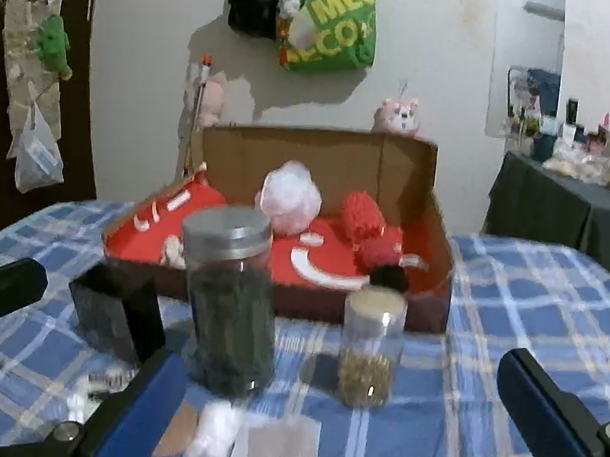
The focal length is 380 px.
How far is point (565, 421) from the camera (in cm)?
6.8
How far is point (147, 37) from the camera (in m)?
1.264
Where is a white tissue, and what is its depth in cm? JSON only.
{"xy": [221, 420], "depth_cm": 20.3}
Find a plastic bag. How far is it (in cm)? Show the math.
Position in the image: (289, 198)
Opposite edges: (272, 171), (306, 229)
Size in pixels = sqrt((306 - 272)^2 + (229 - 171)^2) = 67 px
True size ≈ 8.6 cm
Distance from the camera = focal length * true size / size in pixels = 380 * 8.6 / 67 = 48.8 cm
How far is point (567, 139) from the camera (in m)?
1.137
